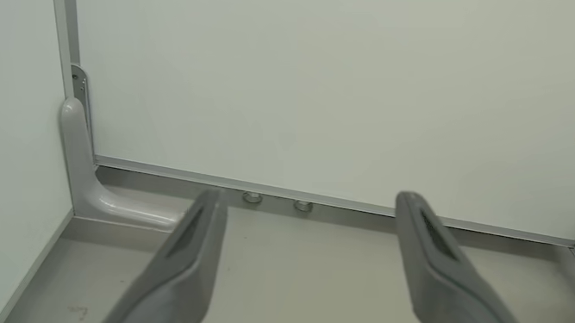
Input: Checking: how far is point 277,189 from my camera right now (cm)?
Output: It's 75.5 cm away.
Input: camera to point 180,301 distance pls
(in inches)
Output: Roughly 3.0 in from the viewpoint.
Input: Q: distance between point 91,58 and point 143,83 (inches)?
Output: They're about 3.1 in apart.
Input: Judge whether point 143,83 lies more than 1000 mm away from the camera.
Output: No.
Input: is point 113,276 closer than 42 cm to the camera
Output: No.
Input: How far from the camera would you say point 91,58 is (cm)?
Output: Depth: 62.4 cm.
